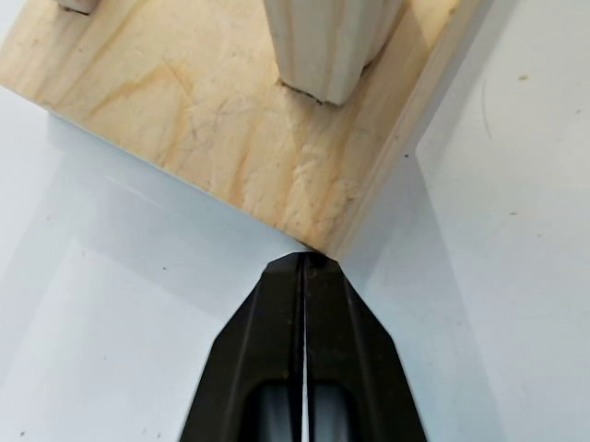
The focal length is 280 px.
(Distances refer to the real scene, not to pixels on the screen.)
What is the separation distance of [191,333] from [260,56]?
10.0 cm

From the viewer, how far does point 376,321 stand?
0.063 metres

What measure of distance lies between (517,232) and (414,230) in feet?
0.103

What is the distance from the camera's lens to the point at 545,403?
0.084 m

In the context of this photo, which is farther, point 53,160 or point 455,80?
point 53,160

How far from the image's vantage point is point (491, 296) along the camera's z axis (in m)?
0.090

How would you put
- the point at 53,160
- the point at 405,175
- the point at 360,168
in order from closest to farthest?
1. the point at 360,168
2. the point at 405,175
3. the point at 53,160

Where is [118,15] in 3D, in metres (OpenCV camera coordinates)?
(-0.065, -0.080, 0.098)

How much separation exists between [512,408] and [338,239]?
0.075 meters

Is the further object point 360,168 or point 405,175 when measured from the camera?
point 405,175

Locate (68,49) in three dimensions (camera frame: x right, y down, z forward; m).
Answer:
(-0.085, -0.070, 0.101)

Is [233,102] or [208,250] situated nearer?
[233,102]

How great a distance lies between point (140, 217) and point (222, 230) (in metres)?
0.038

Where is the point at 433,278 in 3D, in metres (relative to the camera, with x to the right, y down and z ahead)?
(0.044, 0.012, 0.093)

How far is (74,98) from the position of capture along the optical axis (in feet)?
0.328

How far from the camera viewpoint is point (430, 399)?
0.294 feet

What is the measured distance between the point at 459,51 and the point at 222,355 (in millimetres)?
122

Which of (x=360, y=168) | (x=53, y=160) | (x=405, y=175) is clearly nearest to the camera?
(x=360, y=168)

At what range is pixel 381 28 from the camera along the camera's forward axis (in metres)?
0.068

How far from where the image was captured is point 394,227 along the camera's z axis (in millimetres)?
96

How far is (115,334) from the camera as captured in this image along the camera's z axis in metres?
0.115

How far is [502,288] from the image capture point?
3.51 inches

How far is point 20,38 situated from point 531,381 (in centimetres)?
22.1
